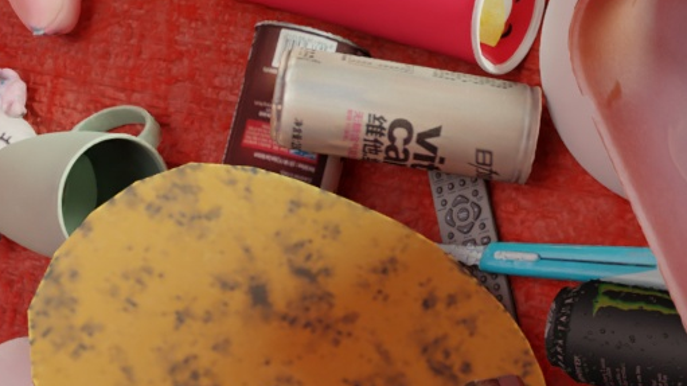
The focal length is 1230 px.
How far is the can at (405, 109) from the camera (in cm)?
64.5
